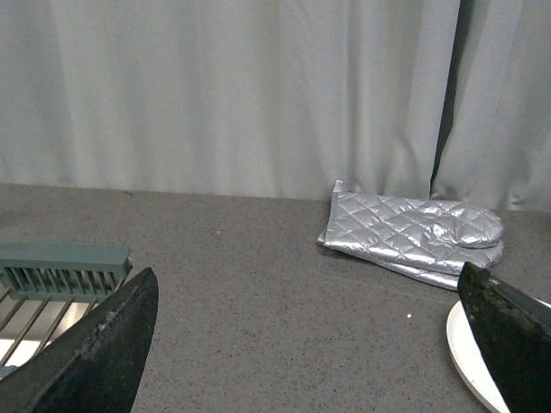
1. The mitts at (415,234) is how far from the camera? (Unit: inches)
20.6 in.
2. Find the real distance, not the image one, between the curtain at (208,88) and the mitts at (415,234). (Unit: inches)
15.1 in.
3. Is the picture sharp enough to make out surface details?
Yes, it is fairly sharp, and fine details such as the specks on the surface can be seen.
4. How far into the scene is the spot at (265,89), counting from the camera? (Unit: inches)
22.0 in.
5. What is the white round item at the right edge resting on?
It is resting on the dark grey speckled surface.
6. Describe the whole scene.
A dark grey speckled surface stretches back to pale grey curtains. A shiny silver quilted item that looks like an oven mitt lies toward the right, with part of a white round item in front of it, and a grey-green slatted rack stands at the left. Two black gripper fingers show at the lower corners.
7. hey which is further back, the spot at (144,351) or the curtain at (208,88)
The curtain at (208,88).
